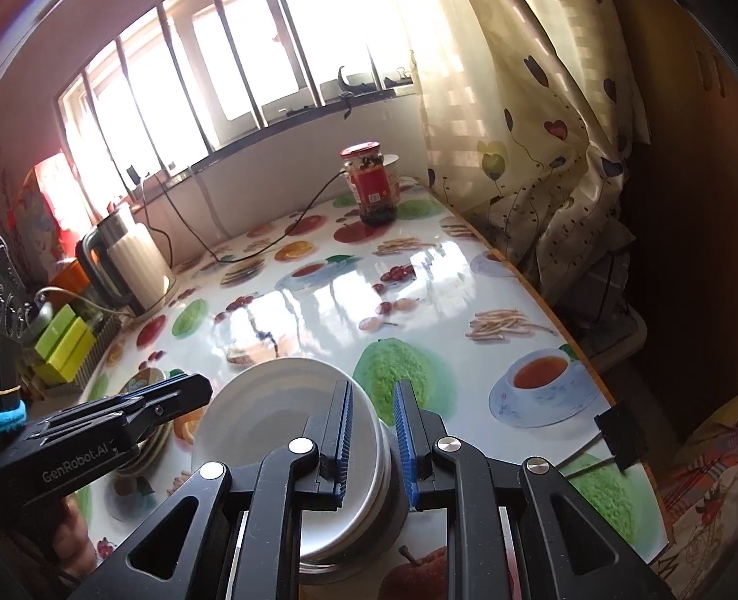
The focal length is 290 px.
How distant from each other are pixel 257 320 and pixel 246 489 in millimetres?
327

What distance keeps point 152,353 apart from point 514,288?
53.8cm

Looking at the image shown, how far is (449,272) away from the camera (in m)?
0.330

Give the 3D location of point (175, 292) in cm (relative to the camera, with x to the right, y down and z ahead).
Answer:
(-42.6, -2.1, 54.0)

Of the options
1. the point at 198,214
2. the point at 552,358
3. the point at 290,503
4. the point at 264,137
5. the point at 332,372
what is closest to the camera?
the point at 290,503

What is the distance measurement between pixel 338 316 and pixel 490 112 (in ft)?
1.363

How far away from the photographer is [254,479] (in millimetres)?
65

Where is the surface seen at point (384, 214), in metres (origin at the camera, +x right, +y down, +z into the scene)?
(0.025, -0.141, 0.469)

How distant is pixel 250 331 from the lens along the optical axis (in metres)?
0.353

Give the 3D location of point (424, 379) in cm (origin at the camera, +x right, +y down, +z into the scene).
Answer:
(4.7, 6.6, 23.5)

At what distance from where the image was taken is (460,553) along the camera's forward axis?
3.9 cm

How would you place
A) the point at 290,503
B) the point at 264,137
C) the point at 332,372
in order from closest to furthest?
1. the point at 290,503
2. the point at 332,372
3. the point at 264,137

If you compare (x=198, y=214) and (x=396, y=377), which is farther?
(x=198, y=214)

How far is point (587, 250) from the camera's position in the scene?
41.7cm

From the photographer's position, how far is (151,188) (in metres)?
0.562

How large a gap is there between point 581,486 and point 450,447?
150 mm

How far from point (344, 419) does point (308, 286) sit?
0.315m

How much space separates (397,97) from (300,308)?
0.528 m

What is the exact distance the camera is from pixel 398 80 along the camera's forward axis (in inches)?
21.77

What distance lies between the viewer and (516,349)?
22.7 centimetres

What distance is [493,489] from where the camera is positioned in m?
0.055

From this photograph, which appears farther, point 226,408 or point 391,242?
point 391,242

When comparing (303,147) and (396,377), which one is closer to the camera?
(396,377)
